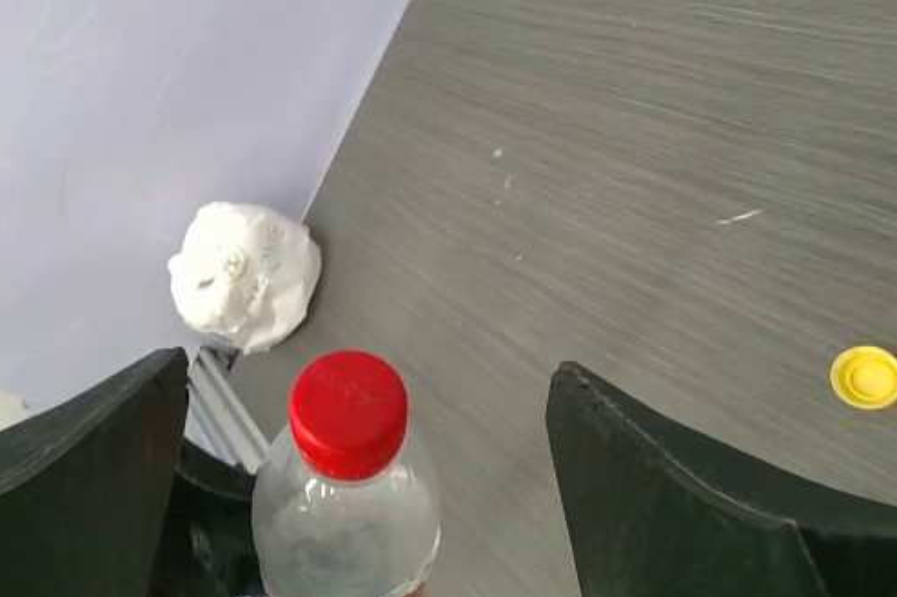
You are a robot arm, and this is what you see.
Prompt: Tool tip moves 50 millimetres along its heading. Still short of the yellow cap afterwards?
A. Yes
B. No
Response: A.

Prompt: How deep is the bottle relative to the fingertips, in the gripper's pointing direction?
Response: 7 millimetres

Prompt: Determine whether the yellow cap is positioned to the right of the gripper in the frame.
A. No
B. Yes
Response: B.

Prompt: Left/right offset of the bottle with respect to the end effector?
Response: right: 5 millimetres

